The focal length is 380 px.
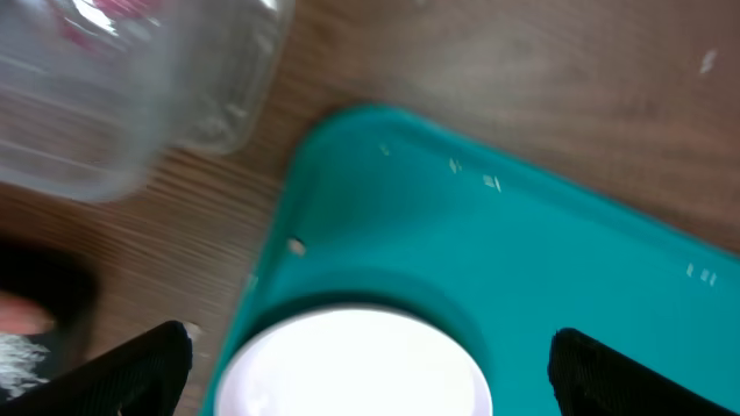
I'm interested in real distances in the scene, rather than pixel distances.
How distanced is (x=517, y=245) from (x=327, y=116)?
0.462ft

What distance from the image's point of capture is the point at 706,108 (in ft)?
0.706

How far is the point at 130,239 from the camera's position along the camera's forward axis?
9.16 inches

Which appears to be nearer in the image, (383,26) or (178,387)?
(178,387)

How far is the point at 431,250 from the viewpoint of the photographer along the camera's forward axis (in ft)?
0.777

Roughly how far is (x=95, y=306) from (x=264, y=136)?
0.541ft

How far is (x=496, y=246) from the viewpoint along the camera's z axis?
0.237 metres

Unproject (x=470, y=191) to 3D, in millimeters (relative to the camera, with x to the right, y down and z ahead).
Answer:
(60, -10, 225)

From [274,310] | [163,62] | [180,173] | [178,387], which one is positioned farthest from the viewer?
[274,310]

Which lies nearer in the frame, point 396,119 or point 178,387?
point 178,387

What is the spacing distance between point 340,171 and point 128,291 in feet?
0.530

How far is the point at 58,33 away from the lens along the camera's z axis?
7.50 inches

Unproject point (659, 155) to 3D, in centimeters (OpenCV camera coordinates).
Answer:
(17.3, -3.2, 22.4)

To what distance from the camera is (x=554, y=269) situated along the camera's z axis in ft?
0.799

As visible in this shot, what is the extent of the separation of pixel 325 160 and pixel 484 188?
95mm

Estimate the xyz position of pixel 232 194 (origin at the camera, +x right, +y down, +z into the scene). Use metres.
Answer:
(-0.082, -0.008, 0.225)

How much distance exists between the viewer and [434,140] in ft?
0.689

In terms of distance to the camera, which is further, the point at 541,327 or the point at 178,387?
the point at 541,327

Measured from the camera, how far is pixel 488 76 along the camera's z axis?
0.206 meters

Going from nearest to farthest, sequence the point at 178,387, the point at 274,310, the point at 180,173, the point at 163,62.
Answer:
the point at 178,387
the point at 163,62
the point at 180,173
the point at 274,310

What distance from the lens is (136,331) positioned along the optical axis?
0.255 m

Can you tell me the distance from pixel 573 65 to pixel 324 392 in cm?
25.9

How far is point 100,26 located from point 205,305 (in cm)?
17.0
